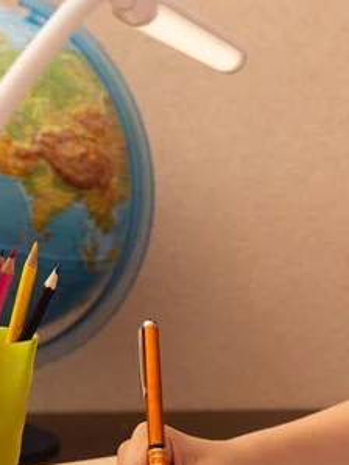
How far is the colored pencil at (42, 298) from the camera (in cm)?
134.9
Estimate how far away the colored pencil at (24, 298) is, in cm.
134.6
